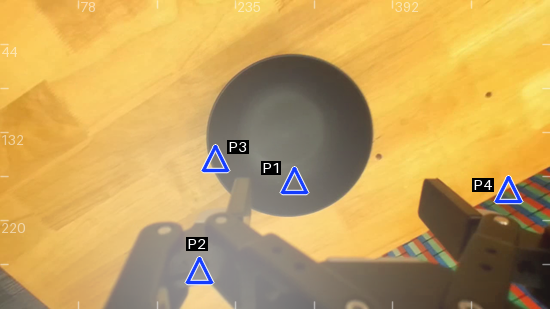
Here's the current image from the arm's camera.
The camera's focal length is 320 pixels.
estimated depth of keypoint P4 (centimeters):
50.5
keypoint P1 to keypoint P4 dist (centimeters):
36.2
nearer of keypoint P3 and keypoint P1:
keypoint P3
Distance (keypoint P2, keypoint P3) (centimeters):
24.3
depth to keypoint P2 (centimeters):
11.4
